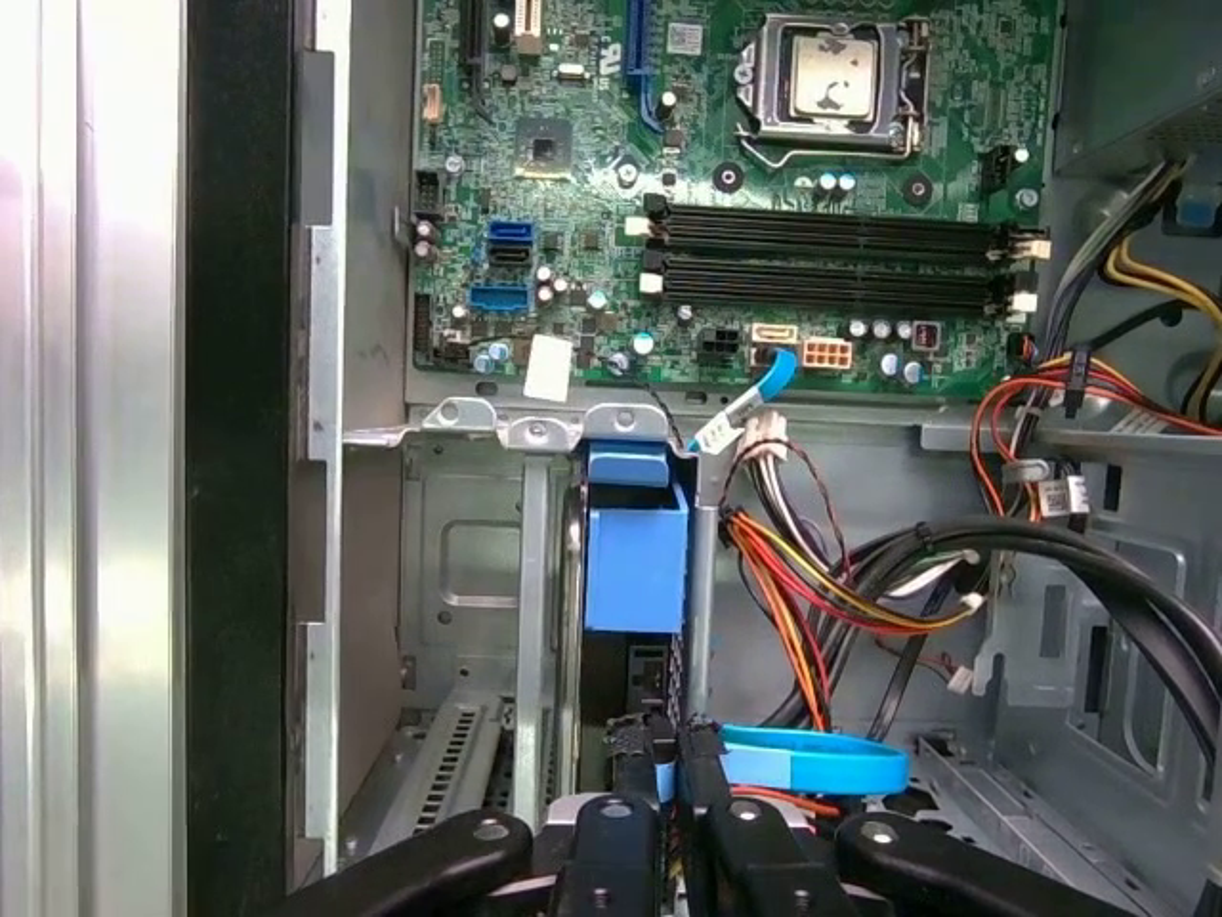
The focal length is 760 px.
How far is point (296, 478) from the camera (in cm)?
14.5
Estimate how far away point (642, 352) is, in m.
0.293
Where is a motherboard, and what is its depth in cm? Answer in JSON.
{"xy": [680, 190], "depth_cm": 29.6}
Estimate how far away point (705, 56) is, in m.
0.293
